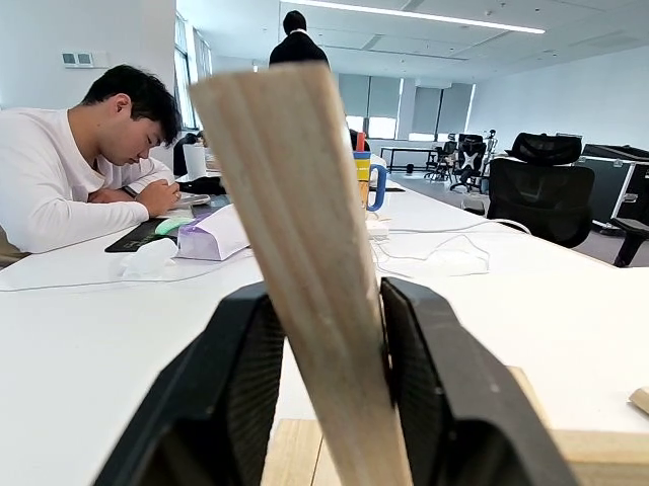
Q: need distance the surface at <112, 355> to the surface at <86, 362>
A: Roughly 1in in a straight line.
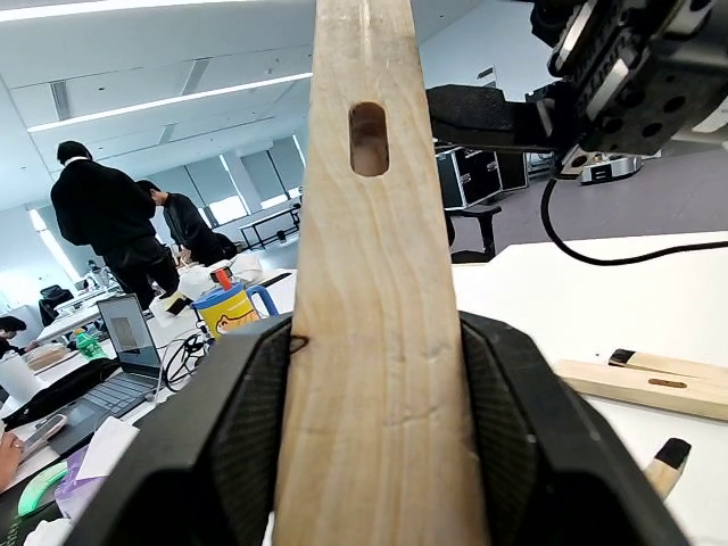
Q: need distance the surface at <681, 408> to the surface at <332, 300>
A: Roughly 16in in a straight line.
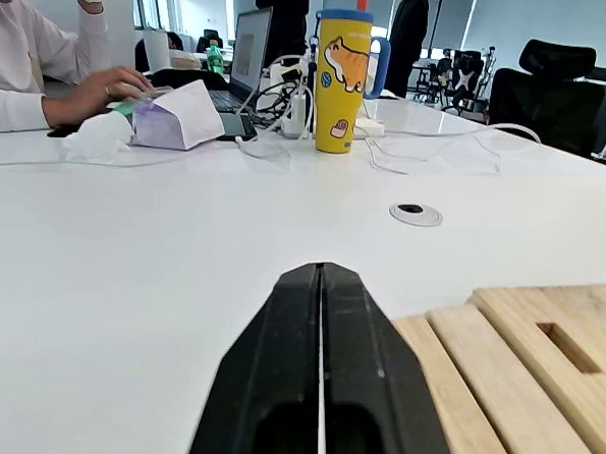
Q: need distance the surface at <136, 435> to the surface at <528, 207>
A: Roughly 18in in a straight line.
